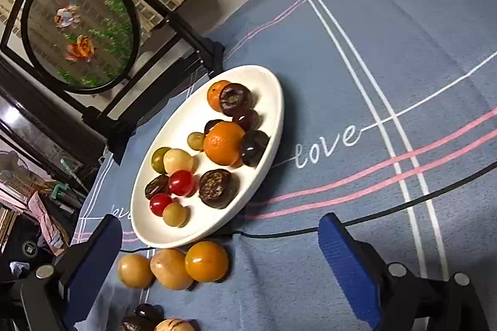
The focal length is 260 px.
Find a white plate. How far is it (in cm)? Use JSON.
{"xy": [190, 116], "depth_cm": 40.8}
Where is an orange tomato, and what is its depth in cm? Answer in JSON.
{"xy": [214, 91], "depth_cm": 34.1}
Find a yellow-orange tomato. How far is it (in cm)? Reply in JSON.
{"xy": [207, 263], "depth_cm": 20.2}
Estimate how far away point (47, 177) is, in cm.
192.2
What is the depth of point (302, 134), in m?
0.235
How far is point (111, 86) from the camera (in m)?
0.540
